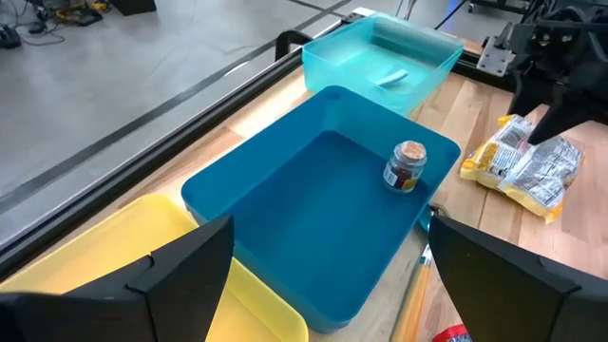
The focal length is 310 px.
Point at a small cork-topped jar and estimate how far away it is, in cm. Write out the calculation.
Location: (406, 162)
Opposite edges: (393, 191), (416, 142)
Size in pixels = sqrt((416 - 393)^2 + (191 - 142)^2) = 54 px
Physical size ≈ 6.5 cm
Depth = focal length * physical size / size in pixels = 310 * 6.5 / 54 = 37.3 cm
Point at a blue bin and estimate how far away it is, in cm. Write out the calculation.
Location: (324, 223)
Opposite edges: (267, 127), (397, 248)
Size in pixels = sqrt((397 - 267)^2 + (248 - 127)^2) = 178 px
Physical size ≈ 19.6 cm
Depth = focal length * physical size / size in pixels = 310 * 19.6 / 178 = 34.1 cm
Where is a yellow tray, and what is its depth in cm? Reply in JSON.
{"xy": [254, 318], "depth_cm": 26.9}
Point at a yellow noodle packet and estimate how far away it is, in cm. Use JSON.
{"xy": [528, 171], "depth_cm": 36.7}
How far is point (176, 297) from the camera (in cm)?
6.8
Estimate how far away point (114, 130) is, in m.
1.74
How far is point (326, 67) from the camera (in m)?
0.47
